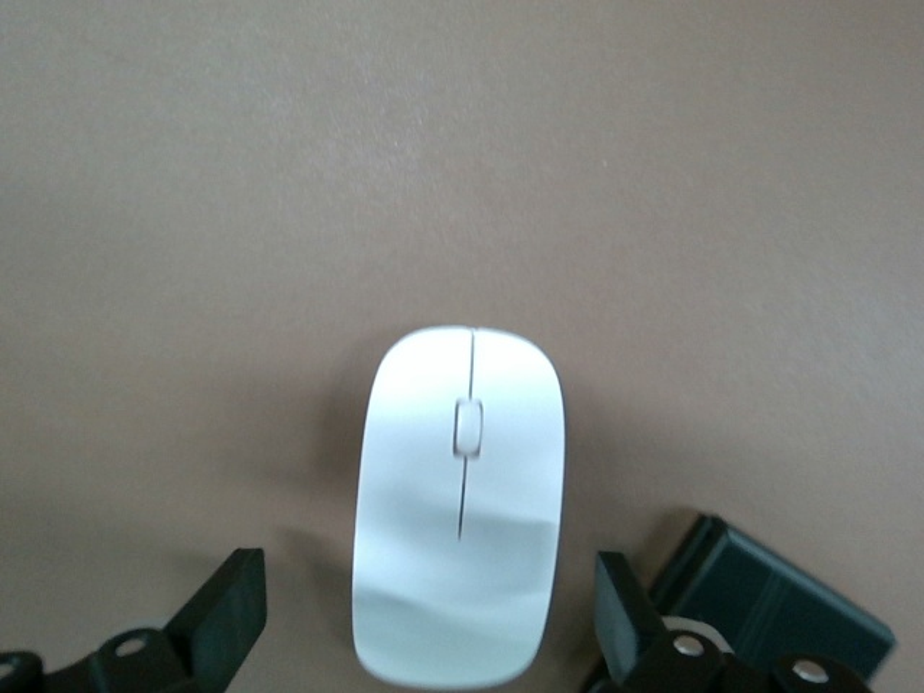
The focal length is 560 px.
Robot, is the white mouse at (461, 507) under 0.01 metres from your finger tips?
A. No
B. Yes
A
